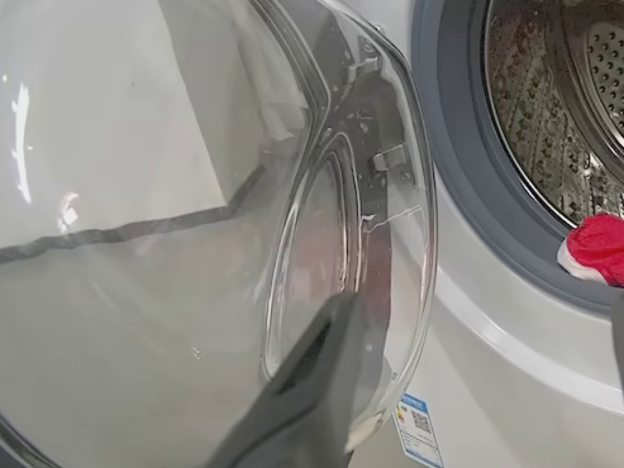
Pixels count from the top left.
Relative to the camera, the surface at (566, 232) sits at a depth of 21.3 inches.
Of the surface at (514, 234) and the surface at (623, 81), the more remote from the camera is the surface at (623, 81).
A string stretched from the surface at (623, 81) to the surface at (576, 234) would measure 13.9 inches.
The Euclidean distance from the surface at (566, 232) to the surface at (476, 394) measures 7.5 inches.
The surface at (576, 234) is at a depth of 19.9 inches.
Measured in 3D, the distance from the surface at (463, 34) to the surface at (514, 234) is 6.8 inches.
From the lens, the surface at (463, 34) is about 20.1 inches away.
